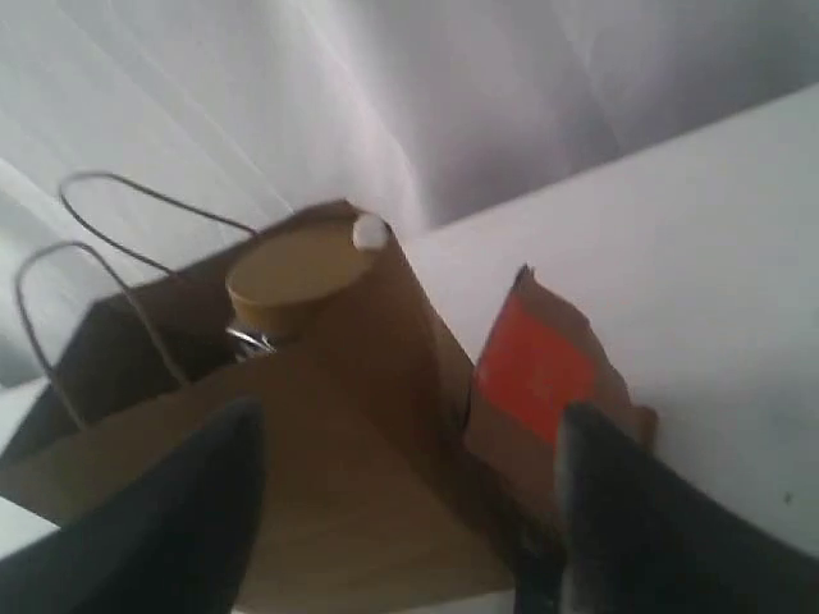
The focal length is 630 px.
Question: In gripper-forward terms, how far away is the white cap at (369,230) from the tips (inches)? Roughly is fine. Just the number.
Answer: 9

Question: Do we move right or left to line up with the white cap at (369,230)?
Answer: left

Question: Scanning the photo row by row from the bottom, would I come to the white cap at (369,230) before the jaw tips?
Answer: No.

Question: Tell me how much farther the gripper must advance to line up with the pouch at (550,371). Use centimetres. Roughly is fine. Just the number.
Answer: 25

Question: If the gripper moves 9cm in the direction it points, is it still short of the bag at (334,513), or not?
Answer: Yes.

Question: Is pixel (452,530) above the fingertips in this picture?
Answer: No.

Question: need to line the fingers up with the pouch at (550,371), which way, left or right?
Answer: right

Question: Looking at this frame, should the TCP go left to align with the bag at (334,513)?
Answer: Yes.

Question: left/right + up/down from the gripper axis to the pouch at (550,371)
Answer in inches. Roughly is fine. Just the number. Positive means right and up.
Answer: [4, -5]

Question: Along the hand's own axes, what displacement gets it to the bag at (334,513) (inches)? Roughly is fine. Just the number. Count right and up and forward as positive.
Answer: [-2, -7, 8]

